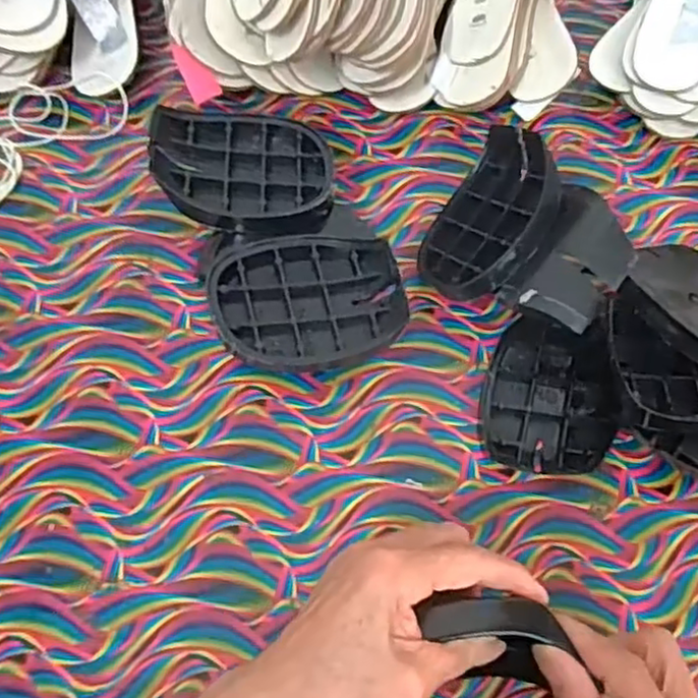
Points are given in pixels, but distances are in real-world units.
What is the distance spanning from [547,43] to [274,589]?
454 millimetres

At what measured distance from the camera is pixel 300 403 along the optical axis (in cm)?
45.8

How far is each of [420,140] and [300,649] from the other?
0.392 metres

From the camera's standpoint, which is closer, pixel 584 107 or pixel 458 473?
pixel 458 473

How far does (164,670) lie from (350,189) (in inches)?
13.46

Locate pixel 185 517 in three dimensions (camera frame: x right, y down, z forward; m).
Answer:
(-0.096, 0.102, 0.434)

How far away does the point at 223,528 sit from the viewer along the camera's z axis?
16.87 inches

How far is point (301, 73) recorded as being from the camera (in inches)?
22.02

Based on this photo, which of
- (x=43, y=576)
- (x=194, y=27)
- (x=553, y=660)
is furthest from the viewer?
(x=194, y=27)

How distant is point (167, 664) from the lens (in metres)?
0.399

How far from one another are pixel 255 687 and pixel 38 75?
49.4 centimetres

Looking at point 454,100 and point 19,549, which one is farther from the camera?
point 454,100

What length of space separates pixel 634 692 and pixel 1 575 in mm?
353

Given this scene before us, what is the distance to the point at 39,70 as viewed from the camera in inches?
22.85

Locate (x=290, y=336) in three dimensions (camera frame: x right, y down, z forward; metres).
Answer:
(-0.034, -0.007, 0.449)

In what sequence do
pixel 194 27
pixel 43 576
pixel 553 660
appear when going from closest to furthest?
pixel 553 660 → pixel 43 576 → pixel 194 27

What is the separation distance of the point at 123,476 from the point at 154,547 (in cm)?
4.9

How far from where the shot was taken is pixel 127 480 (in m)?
0.446

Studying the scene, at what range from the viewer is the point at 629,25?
53.1cm

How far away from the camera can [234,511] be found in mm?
432

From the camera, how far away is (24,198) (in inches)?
21.18

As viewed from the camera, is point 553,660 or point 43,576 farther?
point 43,576

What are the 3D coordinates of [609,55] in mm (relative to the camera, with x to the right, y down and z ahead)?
(206, -230, 531)
